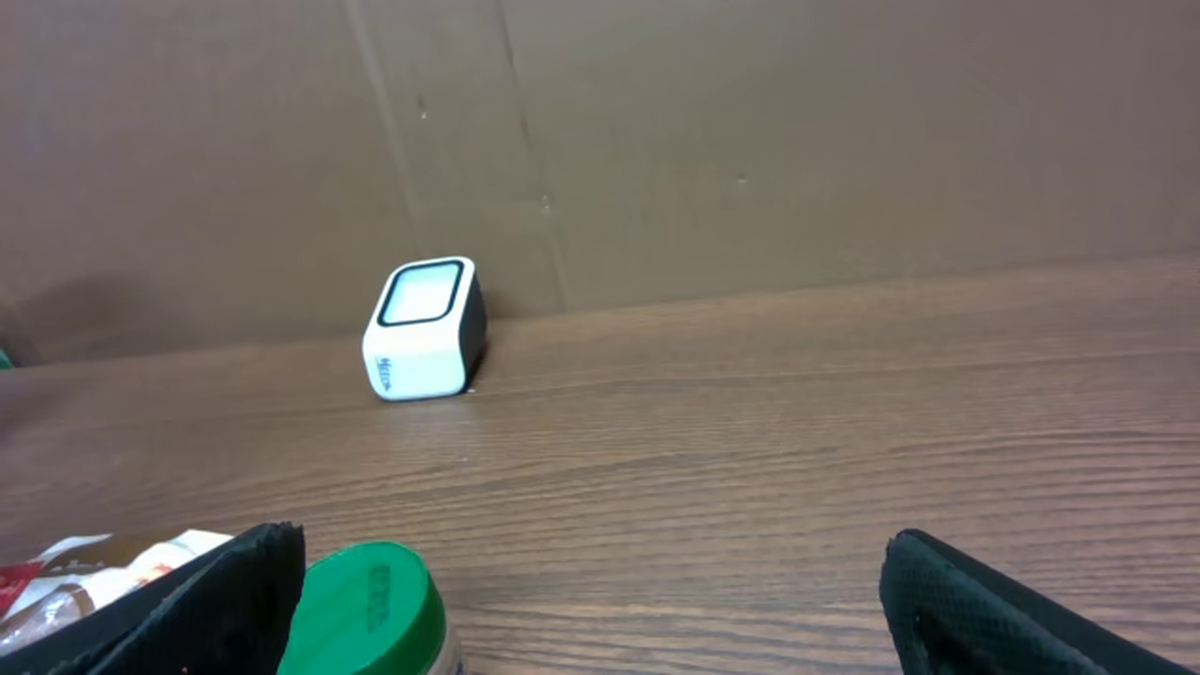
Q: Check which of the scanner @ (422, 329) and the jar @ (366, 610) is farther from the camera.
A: scanner
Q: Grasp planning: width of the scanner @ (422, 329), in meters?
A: 0.108
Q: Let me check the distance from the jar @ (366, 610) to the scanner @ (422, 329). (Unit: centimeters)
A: 31.9
